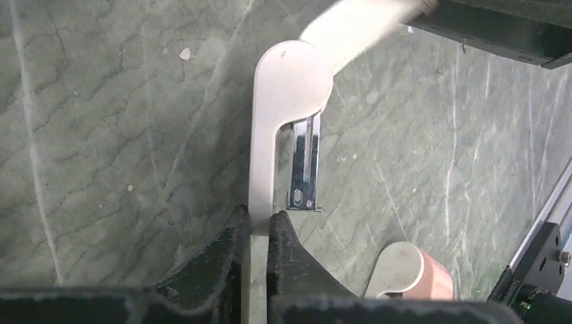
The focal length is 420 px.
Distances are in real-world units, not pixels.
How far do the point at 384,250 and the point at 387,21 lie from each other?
0.124 meters

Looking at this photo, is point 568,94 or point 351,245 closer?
point 351,245

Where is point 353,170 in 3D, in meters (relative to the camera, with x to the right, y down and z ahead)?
(0.033, 0.004, 0.202)

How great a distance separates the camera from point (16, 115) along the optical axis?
111mm

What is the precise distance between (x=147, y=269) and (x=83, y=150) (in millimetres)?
44

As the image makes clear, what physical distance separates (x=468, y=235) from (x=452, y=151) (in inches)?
2.53

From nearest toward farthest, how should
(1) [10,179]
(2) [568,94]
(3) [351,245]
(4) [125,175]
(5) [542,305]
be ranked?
(1) [10,179] → (4) [125,175] → (3) [351,245] → (5) [542,305] → (2) [568,94]

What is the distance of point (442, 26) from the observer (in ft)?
0.541

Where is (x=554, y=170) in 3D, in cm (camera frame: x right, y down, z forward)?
(25.2, 0.8, 39.1)

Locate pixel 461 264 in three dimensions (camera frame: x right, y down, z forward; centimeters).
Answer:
(11.9, 6.9, 28.1)

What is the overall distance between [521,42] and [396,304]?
0.530 feet

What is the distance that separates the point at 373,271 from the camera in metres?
0.217

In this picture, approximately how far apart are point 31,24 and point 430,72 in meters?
0.200

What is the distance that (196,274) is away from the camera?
0.086 metres

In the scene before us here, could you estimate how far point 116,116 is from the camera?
128 mm

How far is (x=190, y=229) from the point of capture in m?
0.147

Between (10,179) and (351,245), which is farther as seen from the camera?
(351,245)

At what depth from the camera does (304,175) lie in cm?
14.1

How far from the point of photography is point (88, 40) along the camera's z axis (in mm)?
121

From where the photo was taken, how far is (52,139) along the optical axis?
0.117 m

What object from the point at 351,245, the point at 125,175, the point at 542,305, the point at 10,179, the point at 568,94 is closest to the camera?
the point at 10,179

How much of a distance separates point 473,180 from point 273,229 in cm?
21.0

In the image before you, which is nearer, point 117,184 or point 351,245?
point 117,184
